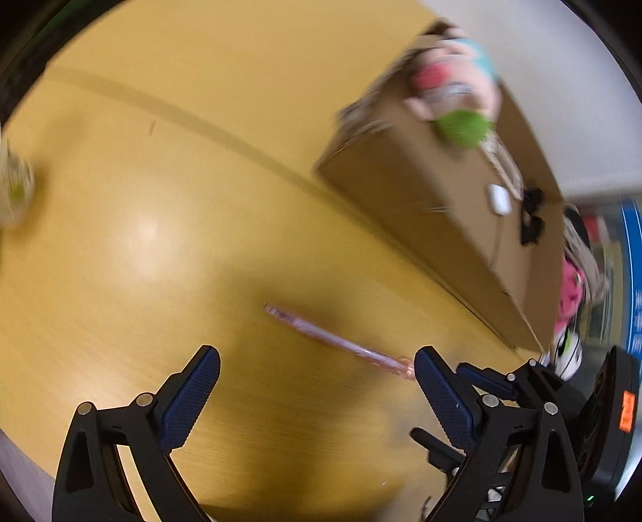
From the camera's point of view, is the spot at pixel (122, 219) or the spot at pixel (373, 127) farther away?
the spot at pixel (122, 219)
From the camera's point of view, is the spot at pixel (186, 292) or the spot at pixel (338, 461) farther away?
the spot at pixel (338, 461)
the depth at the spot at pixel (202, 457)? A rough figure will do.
approx. 0.14 meters
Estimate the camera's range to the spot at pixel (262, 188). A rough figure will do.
approx. 0.17 meters
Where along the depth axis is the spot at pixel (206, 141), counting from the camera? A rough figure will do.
approx. 0.15 meters
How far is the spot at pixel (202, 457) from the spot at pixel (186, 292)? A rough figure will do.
approx. 0.14 meters
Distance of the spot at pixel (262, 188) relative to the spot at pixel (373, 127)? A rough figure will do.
approx. 0.09 meters
